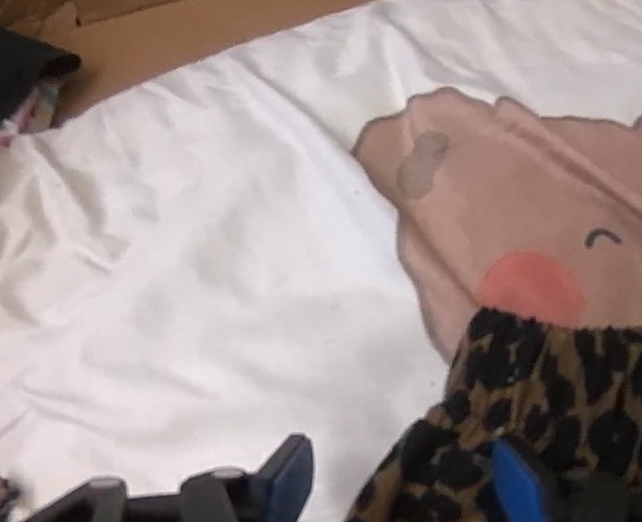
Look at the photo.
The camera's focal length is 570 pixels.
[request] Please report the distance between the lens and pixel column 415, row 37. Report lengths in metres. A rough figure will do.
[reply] Maybe 0.27 m.
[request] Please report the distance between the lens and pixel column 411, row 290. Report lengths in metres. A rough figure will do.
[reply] Maybe 0.19 m.
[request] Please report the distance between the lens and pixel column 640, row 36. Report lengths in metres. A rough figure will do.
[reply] Maybe 0.25 m.
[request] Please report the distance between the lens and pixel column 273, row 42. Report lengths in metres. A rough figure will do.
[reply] Maybe 0.29 m.
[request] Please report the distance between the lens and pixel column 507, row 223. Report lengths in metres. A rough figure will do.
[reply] Maybe 0.20 m.
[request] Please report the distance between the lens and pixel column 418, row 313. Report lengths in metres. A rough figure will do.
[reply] Maybe 0.19 m.
